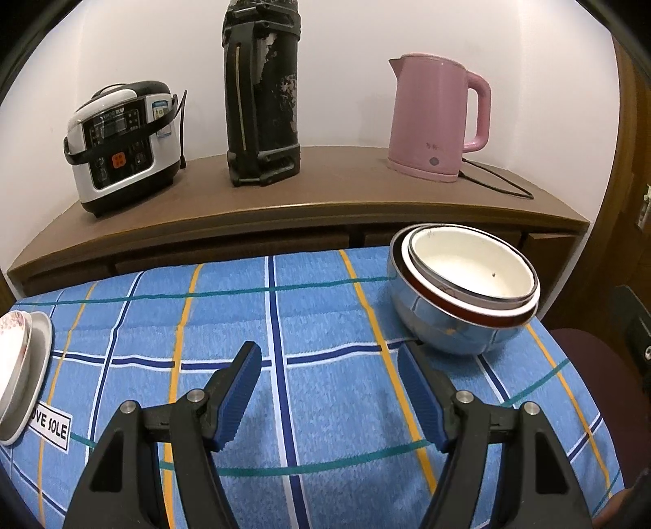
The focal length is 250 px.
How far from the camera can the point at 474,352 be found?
148 millimetres

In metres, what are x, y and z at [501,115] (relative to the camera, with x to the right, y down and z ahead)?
(0.584, -0.557, 0.552)

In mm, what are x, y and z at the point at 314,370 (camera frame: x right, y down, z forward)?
(-9, 63, 166)

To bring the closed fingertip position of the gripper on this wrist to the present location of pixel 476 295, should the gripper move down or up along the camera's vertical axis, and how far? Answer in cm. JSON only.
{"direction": "up", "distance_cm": 2.6}

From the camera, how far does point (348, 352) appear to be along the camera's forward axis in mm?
176

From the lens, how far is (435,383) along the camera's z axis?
8.1cm

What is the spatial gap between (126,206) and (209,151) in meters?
0.316

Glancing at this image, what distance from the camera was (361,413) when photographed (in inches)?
5.55

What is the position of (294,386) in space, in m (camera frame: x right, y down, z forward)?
(-0.022, 0.071, 0.155)

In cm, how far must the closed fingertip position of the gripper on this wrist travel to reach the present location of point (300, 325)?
6.8

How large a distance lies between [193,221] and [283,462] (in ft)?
0.820

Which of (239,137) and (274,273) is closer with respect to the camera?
(274,273)

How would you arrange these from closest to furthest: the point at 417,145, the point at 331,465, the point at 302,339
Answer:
the point at 331,465, the point at 302,339, the point at 417,145

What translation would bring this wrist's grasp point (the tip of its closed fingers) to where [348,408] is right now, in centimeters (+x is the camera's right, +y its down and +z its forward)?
(1.3, 4.7, 1.3)

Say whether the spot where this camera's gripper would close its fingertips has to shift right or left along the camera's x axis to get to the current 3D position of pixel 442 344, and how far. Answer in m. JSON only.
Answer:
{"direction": "right", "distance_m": 0.075}

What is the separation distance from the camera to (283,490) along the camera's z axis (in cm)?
10.1

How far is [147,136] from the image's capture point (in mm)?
250

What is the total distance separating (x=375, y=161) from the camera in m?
0.457

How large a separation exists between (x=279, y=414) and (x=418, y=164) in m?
0.406

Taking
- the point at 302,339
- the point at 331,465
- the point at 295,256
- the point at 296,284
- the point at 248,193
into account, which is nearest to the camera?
the point at 331,465

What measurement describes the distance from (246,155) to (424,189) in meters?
0.256

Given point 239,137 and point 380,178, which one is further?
point 380,178

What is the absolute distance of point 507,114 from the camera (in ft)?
1.793

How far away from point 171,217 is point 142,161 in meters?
0.136

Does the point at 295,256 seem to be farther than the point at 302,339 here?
Yes

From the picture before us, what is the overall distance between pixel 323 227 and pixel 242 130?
0.165m

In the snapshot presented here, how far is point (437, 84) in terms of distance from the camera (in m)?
0.283
